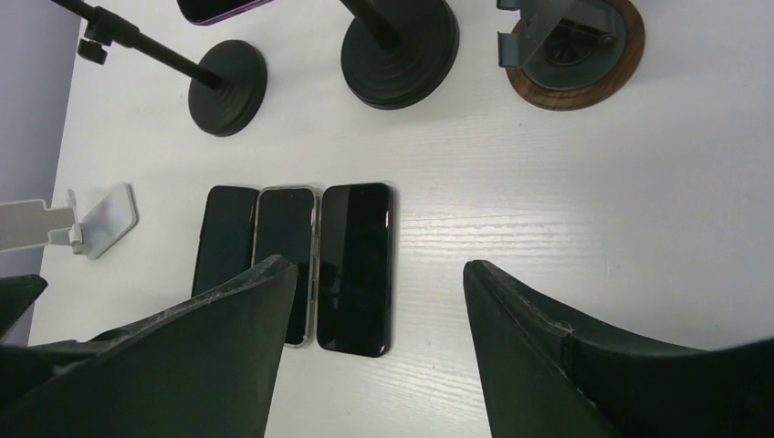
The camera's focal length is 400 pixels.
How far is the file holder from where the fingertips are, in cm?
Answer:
No file holder in view
